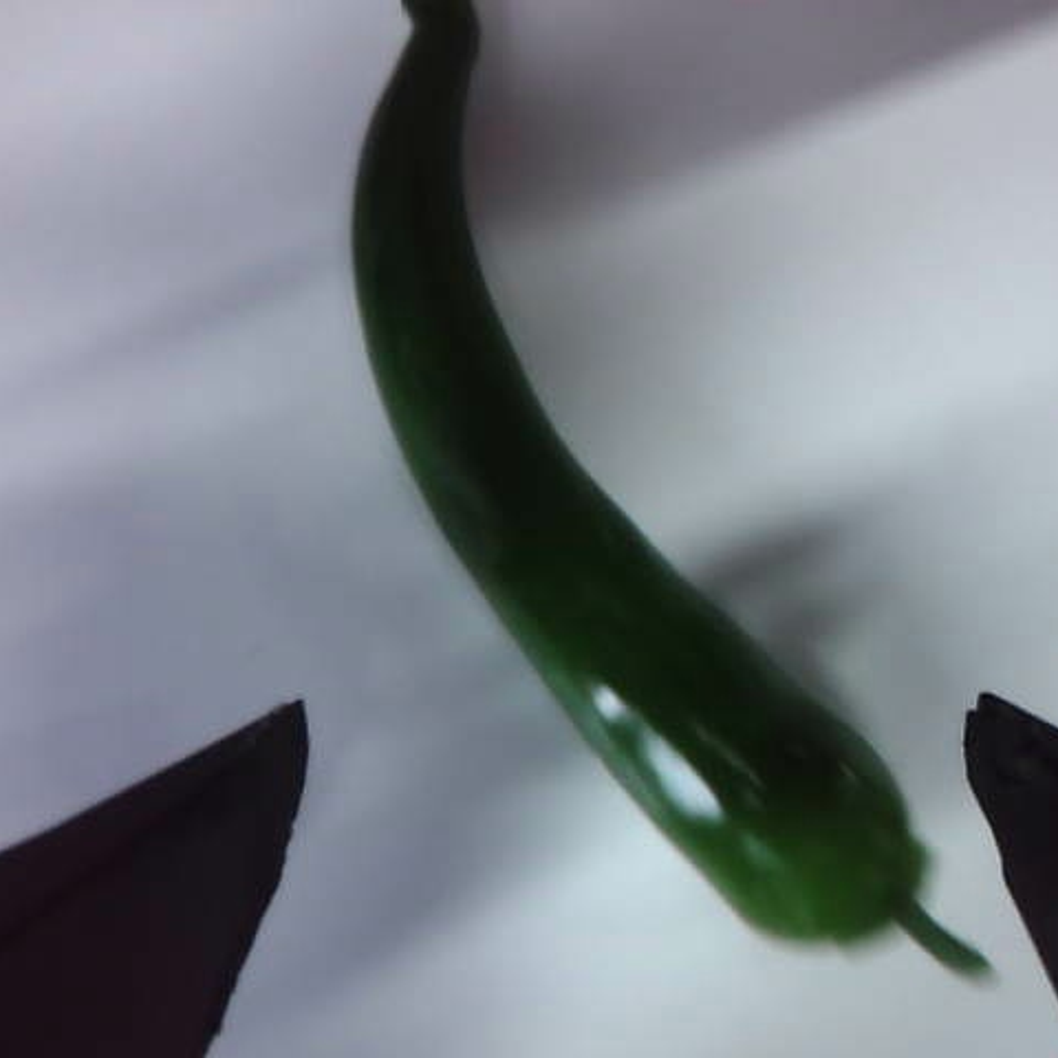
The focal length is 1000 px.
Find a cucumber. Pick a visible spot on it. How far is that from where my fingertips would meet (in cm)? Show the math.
Where the fingertips would meet: pixel (642, 732), depth ≈ 13.3 cm
Cucumber: pixel (560, 530), depth ≈ 14.0 cm
Forward = object depth - fingertip depth = 14.0 - 13.3 = 0.7 cm
Right of the fingertips ≈ -1.1 cm
Down from the fingertips ≈ -2.7 cm
Straight-line distance = √(forward² + right² + down²) = √(0.7² + (-1.1)² + (-2.7)²) = 3.0 cm
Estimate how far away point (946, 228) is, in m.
0.182
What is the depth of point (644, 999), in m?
0.177
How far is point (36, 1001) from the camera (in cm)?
5.3
